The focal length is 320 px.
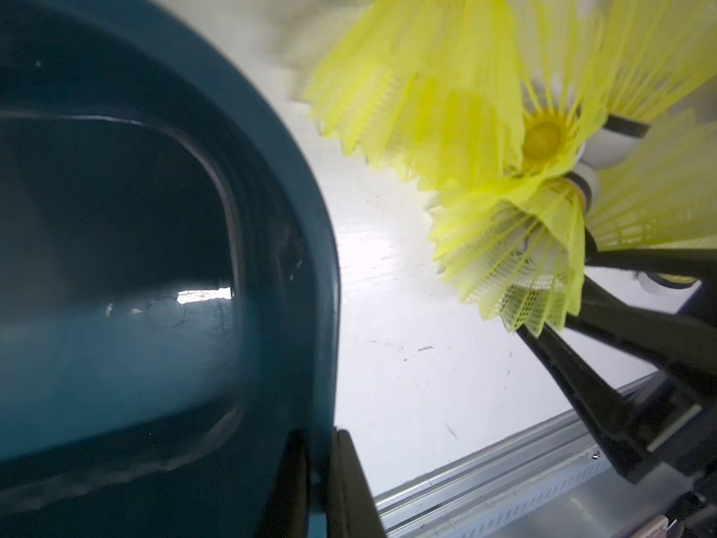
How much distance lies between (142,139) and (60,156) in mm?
22

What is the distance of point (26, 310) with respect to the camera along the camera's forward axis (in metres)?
0.095

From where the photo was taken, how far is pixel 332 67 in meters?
0.104

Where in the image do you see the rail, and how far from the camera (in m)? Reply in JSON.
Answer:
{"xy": [490, 471], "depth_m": 0.297}

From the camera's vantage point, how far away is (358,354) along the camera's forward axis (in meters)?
0.172

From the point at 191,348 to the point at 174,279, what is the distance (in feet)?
0.095

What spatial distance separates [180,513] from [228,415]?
3.6cm

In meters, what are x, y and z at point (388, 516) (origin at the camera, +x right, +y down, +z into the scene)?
(0.021, 0.177, 0.257)

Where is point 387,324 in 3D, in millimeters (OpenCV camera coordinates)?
(14, 27, 172)

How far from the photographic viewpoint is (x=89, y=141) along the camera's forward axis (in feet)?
0.276

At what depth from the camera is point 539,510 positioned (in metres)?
0.384

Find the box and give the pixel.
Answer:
[304,216]

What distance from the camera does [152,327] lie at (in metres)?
0.114

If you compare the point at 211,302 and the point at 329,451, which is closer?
the point at 329,451

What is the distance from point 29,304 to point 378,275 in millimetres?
132

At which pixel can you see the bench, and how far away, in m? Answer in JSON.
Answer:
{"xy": [404, 337], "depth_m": 0.182}

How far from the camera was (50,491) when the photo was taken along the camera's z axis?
4.52 inches

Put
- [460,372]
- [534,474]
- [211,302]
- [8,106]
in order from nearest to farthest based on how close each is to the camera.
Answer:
[8,106] < [211,302] < [460,372] < [534,474]

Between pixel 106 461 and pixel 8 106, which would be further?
pixel 106 461

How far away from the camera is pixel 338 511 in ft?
0.221
